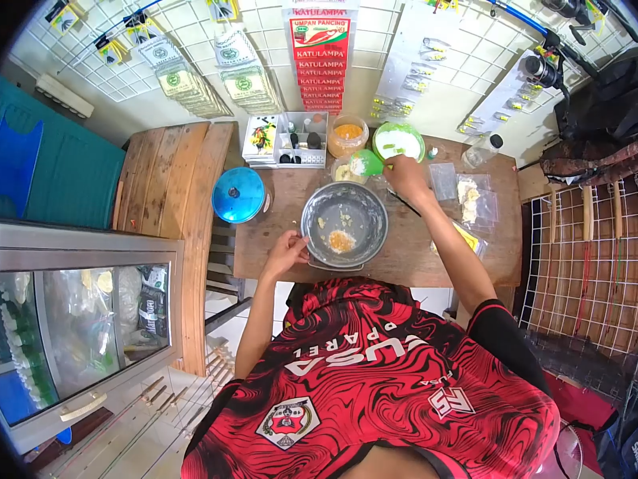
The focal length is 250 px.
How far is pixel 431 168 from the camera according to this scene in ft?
2.270

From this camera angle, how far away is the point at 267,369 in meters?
0.325

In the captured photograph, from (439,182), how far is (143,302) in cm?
93.5

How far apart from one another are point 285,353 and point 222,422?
179mm

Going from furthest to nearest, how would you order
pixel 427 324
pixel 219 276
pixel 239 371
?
pixel 219 276 → pixel 239 371 → pixel 427 324

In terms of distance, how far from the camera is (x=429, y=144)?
707 millimetres

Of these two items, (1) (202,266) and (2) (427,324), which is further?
(1) (202,266)

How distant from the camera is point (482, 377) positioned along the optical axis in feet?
0.668

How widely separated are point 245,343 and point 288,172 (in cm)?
49.3

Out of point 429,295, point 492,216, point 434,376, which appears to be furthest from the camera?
point 429,295

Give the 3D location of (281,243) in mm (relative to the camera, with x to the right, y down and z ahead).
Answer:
(-80, 8, 521)

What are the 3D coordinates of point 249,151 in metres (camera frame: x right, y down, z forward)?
(-0.194, -0.244, 0.635)

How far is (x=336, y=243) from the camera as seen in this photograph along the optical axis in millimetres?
644

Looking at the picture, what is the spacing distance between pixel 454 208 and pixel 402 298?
385 millimetres

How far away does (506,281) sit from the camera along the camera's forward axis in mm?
655

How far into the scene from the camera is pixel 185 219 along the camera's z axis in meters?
0.634

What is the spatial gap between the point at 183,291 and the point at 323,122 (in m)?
0.615

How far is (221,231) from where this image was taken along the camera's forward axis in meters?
1.362

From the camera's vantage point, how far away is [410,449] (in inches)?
5.64

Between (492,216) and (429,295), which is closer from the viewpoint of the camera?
(492,216)

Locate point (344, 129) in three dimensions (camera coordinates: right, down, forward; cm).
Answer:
(7.6, -33.8, 70.0)

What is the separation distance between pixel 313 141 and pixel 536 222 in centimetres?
83.6

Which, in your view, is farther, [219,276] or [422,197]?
[219,276]
